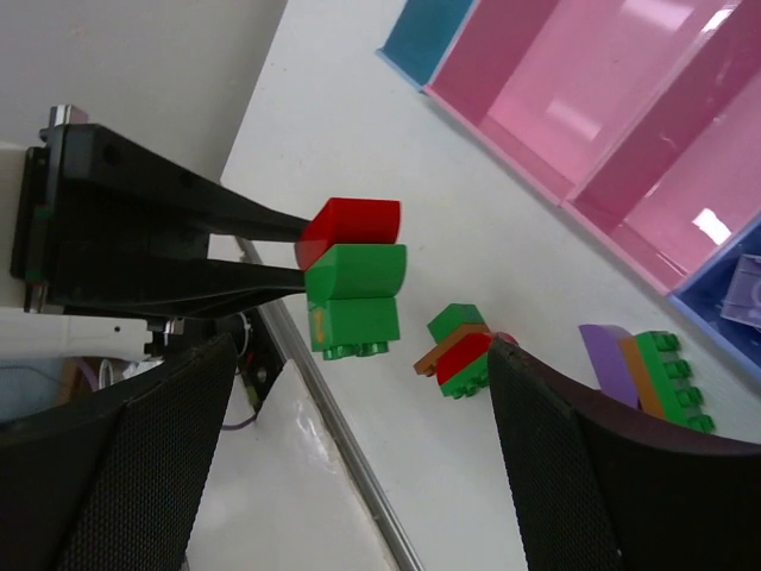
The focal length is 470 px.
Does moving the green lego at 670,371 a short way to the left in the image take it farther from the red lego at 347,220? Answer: No
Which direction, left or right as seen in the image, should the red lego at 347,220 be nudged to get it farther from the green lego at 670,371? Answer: Left
